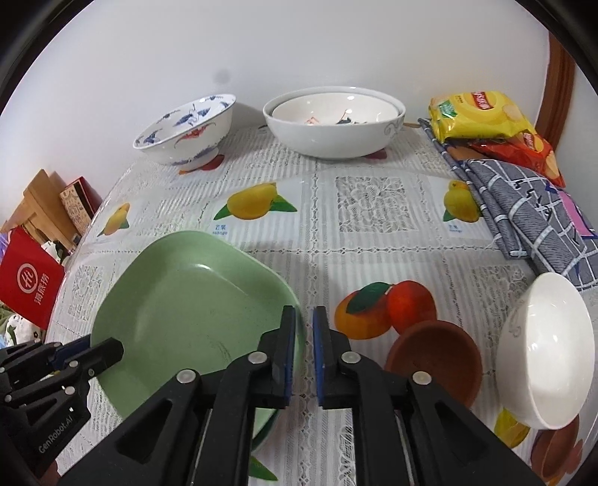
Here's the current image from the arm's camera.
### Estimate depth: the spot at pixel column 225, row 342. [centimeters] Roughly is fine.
14 cm

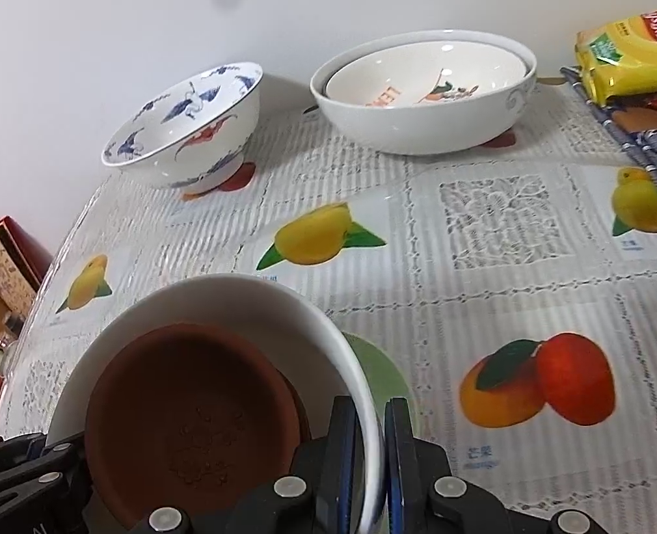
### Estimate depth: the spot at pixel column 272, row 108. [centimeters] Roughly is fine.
46 cm

